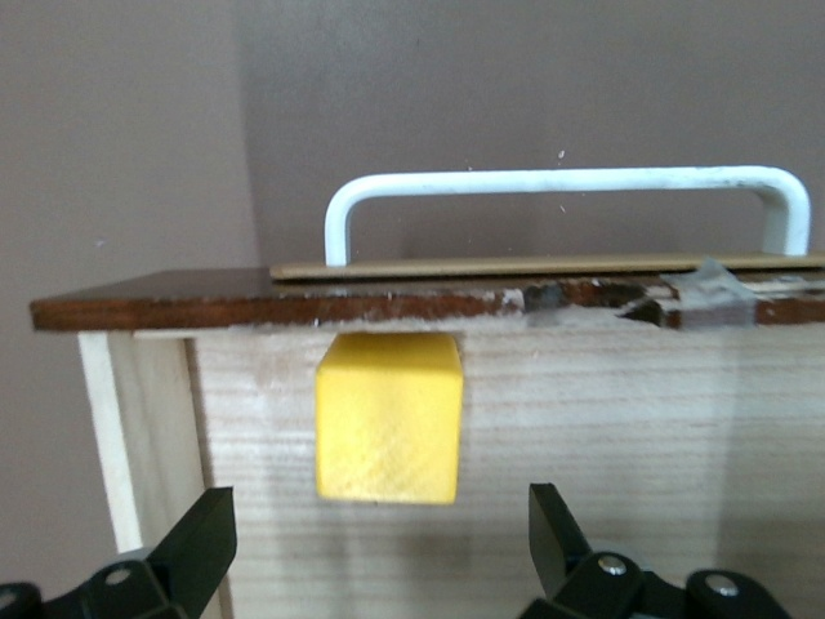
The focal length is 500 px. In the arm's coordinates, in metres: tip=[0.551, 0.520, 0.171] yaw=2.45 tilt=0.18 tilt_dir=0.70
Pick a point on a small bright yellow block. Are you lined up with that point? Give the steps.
Small bright yellow block: at (388, 421)
Where the gripper would land: (382, 492)
Gap right in the picture ~ 0.003 m
Gap up in the picture ~ 0.025 m
Picture right, in the arm's axes = (cos(yaw), sin(yaw)) = (cos(2.45), sin(2.45)) = (-0.770, 0.638)
Picture up, in the arm's axes = (-sin(yaw), cos(yaw)) = (-0.638, -0.770)
Move = gap right * picture right + gap up * picture up = 0.003 * (-0.770, 0.638) + 0.025 * (-0.638, -0.770) = (-0.018, -0.017) m
Target = tip + move = (0.551, 0.520) + (-0.018, -0.017) = (0.533, 0.503) m
Length of the move = sqrt((-0.018)**2 + (-0.017)**2) = 0.025 m
Lined up (within 0.02 m)? 0.025 >= 0.02, so no
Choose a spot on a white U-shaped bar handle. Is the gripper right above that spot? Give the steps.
White U-shaped bar handle: at (569, 181)
Where the gripper would land: (382, 492)
Gap right in the picture ~ 0.062 m
Gap up in the picture ~ 0.098 m
Picture right, in the arm's axes = (cos(yaw), sin(yaw)) = (cos(2.45), sin(2.45)) = (-0.770, 0.638)
Picture up, in the arm's axes = (-sin(yaw), cos(yaw)) = (-0.638, -0.770)
Move = gap right * picture right + gap up * picture up = 0.062 * (-0.770, 0.638) + 0.098 * (-0.638, -0.770) = (-0.110, -0.036) m
Target = tip + move = (0.551, 0.520) + (-0.110, -0.036) = (0.441, 0.484) m
Length of the move = sqrt((-0.110)**2 + (-0.036)**2) = 0.116 m
Lined up (within 0.02 m)? 0.116 >= 0.02, so no
